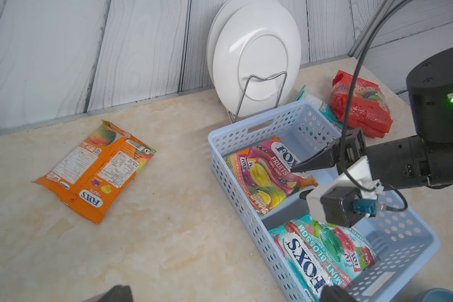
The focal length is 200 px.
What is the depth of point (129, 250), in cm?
32.9
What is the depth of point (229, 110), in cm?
42.8
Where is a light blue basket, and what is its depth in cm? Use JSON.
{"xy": [402, 238], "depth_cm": 36.1}
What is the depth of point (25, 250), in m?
0.310
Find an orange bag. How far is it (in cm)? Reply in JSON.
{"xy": [92, 175], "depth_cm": 36.2}
